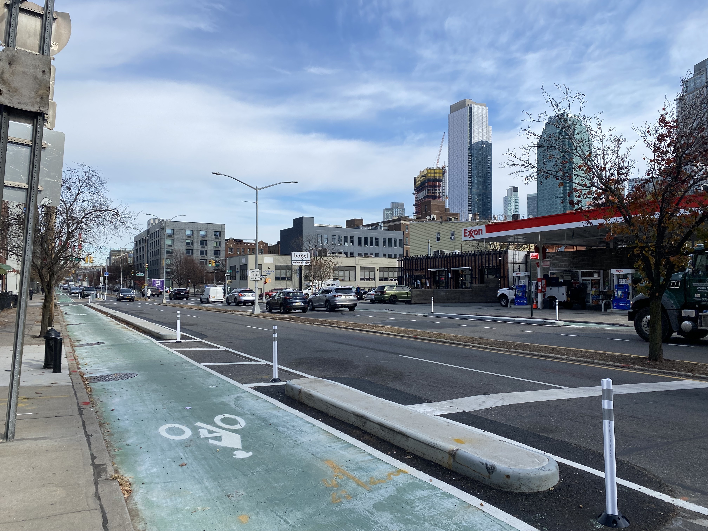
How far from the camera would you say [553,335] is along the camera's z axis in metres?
18.6

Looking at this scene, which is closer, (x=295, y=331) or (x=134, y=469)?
(x=134, y=469)

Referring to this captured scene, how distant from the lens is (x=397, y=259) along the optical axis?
3014 inches

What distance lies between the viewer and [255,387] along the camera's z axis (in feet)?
29.6

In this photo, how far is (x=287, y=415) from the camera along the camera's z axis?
697 centimetres

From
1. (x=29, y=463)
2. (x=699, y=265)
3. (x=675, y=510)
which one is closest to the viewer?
(x=675, y=510)

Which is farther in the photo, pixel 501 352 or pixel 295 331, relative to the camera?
pixel 295 331

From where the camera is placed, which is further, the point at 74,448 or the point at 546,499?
the point at 74,448

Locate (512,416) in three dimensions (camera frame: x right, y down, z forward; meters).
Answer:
(2.21, 2.11, 6.99)

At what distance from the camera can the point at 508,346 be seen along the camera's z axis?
1460cm

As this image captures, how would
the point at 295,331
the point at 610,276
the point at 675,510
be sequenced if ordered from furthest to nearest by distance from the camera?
1. the point at 610,276
2. the point at 295,331
3. the point at 675,510

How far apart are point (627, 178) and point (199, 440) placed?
37.9ft

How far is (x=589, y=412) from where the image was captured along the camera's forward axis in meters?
7.21

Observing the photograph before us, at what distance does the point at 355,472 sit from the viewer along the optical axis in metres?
4.89

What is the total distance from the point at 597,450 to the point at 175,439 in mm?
4915

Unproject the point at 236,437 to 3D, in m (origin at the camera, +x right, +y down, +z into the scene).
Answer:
(-1.43, 2.09, 6.08)

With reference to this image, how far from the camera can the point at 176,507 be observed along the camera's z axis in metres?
4.27

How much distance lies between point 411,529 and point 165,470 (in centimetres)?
270

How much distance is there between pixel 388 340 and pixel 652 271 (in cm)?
806

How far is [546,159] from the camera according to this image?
13219 millimetres

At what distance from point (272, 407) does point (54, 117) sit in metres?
4.82

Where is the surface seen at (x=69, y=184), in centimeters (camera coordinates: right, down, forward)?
(-887, -253, 1561)

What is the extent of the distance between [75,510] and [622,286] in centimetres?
3343
